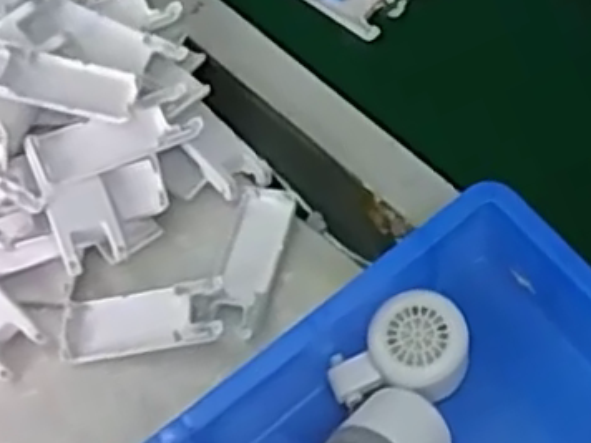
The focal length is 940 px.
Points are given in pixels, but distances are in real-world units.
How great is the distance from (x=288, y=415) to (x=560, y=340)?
0.172 metres

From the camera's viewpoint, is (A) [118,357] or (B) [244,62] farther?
(B) [244,62]

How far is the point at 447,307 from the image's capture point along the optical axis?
545 millimetres

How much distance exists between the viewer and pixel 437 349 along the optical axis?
53.2 centimetres

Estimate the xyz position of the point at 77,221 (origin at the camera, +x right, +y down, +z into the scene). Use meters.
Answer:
(-0.136, -0.001, 0.630)

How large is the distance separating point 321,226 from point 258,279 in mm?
58

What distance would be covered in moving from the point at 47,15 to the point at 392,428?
371mm

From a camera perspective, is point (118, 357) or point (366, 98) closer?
point (118, 357)

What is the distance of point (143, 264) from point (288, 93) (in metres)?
0.170

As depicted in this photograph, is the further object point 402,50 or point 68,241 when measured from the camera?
point 402,50

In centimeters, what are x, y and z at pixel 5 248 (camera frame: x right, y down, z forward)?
(-17.5, 1.5, 62.1)

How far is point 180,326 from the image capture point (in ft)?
2.013

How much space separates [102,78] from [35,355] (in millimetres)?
183

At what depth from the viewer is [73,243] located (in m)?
0.626

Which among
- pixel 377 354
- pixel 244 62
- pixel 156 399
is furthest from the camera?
pixel 244 62

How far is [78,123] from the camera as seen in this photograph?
0.646 metres

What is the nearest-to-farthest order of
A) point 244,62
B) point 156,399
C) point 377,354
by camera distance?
1. point 377,354
2. point 156,399
3. point 244,62

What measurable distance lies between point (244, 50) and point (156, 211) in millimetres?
164

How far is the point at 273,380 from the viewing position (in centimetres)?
53.8

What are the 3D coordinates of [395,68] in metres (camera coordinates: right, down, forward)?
(0.079, -0.121, 0.736)

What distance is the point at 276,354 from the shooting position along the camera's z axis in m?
0.524

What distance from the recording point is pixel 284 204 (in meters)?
0.642

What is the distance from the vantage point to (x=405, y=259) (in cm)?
53.7
